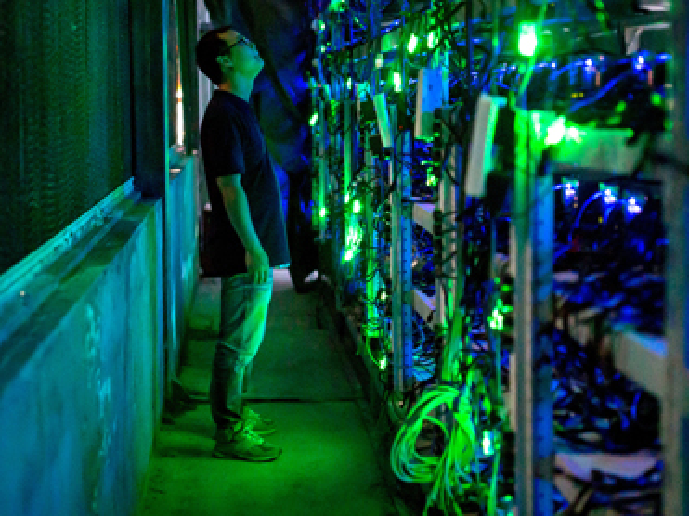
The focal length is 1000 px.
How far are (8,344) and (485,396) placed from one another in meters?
1.21

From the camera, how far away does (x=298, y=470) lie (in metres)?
4.32

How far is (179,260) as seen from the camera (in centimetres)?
649

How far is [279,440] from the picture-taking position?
4739 mm

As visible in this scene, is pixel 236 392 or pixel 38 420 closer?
pixel 38 420

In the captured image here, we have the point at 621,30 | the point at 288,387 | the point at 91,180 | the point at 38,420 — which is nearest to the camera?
the point at 38,420

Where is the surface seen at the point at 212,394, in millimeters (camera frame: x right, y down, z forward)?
(-586, 609, 4562)

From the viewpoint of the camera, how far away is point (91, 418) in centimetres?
266

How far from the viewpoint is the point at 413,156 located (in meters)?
3.89

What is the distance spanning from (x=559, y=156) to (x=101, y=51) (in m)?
2.63

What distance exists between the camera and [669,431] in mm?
1516

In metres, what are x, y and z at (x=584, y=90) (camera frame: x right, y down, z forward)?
(0.57, -0.40, 2.33)

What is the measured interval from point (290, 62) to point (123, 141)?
413 cm

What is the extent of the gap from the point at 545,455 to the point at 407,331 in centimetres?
191

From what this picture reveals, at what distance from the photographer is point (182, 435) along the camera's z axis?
4921mm

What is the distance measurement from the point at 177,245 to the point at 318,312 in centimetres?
161

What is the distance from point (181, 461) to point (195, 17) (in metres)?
5.79

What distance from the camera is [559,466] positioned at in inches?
84.9

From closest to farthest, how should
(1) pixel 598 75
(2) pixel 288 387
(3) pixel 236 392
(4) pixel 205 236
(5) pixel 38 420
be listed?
(5) pixel 38 420 < (1) pixel 598 75 < (3) pixel 236 392 < (2) pixel 288 387 < (4) pixel 205 236

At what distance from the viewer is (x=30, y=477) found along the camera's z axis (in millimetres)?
1866

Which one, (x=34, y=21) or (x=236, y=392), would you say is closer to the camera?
(x=34, y=21)

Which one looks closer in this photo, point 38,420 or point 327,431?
point 38,420

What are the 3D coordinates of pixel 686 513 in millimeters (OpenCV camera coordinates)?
(522, 391, 1504)
